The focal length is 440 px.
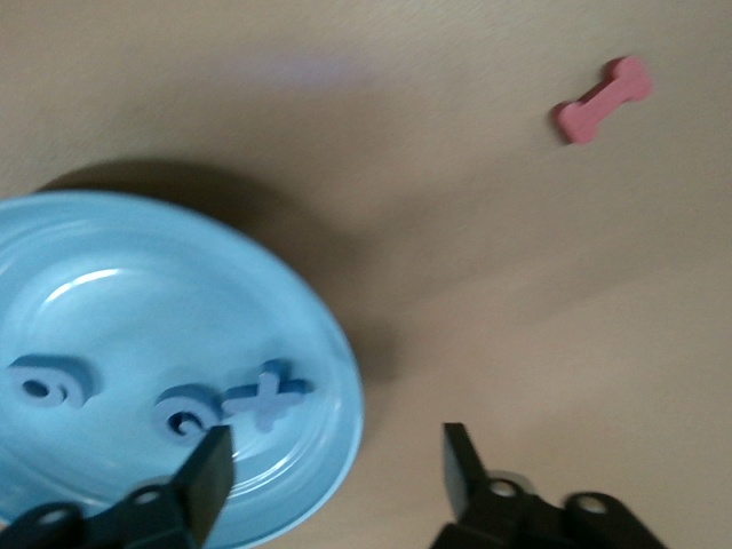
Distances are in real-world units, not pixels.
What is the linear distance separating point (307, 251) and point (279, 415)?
0.086 m

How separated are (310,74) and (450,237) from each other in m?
0.085

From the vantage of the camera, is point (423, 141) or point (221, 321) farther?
point (221, 321)

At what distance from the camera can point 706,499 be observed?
0.270 metres

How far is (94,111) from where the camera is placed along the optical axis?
0.163 metres

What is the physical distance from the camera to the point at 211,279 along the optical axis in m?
0.188

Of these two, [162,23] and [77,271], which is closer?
[162,23]

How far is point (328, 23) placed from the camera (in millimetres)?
154

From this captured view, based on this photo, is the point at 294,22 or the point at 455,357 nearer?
the point at 294,22

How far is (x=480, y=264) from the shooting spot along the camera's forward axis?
196 millimetres

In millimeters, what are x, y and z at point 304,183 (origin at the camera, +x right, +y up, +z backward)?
(-26, 37, -178)

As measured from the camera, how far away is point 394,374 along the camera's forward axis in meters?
0.219

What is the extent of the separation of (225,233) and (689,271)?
205 mm

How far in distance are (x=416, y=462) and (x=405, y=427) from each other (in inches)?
1.07

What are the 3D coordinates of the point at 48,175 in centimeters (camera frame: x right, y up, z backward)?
(-12.5, 4.0, -17.2)

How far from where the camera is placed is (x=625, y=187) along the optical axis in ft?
0.603

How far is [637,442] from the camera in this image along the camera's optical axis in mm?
246
